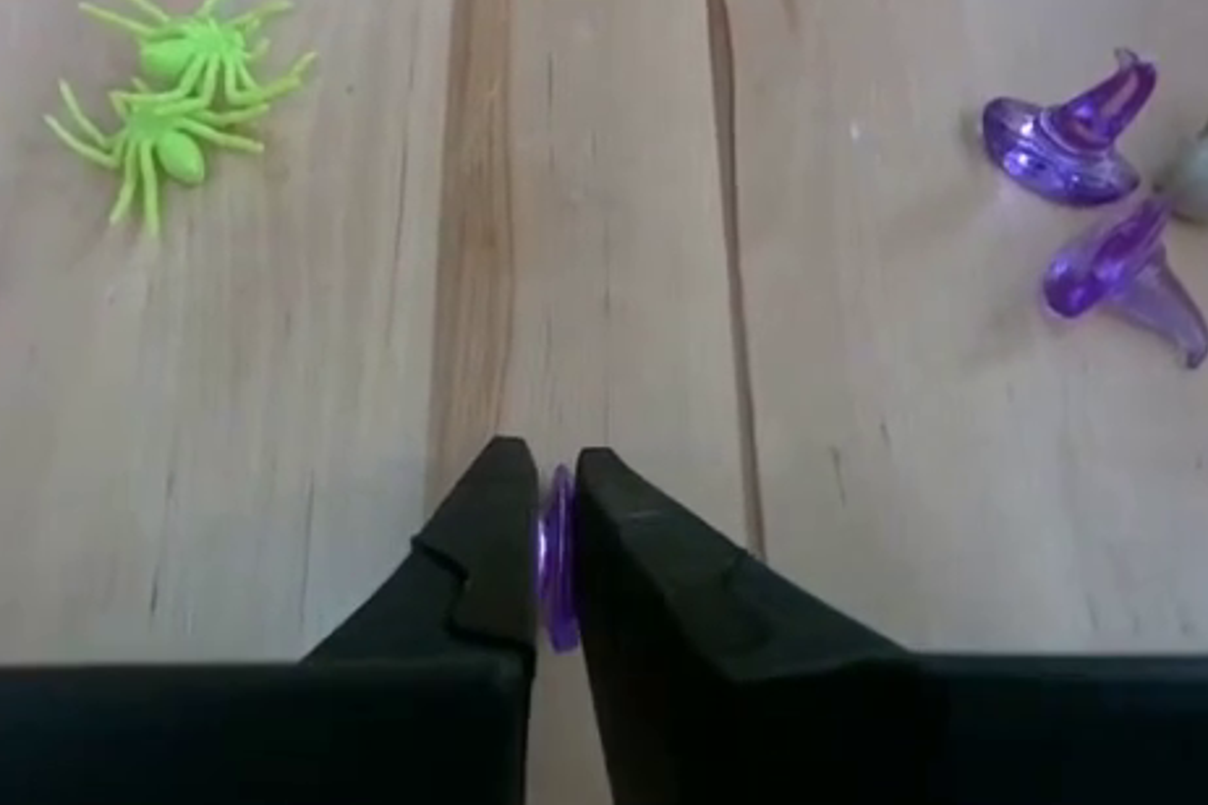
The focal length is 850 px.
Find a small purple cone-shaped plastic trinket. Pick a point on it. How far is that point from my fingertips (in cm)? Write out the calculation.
Where the fingertips would meet: at (573, 491), depth ≈ 10.9 cm
Small purple cone-shaped plastic trinket: at (1052, 147), depth ≈ 12.9 cm
Ahead = object depth - fingertip depth = 12.9 - 10.9 = 2.0 cm
Right of the fingertips ≈ 7.6 cm
Down from the fingertips ≈ -4.9 cm
Distance = √(ahead² + right² + down²) = √(2.0² + 7.6² + (-4.9)²) = 9.3 cm
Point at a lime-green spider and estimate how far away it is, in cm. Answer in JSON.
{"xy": [163, 129], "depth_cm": 12.9}
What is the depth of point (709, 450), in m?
0.116
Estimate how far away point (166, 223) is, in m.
0.128
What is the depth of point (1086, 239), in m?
0.125
